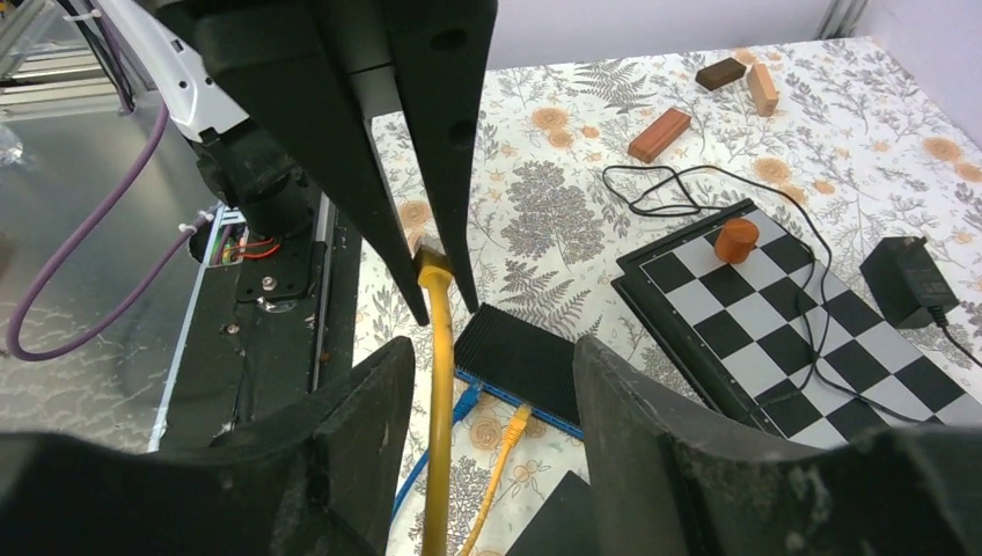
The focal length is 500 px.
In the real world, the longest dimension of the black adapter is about 0.081 m.
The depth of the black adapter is 0.420 m.
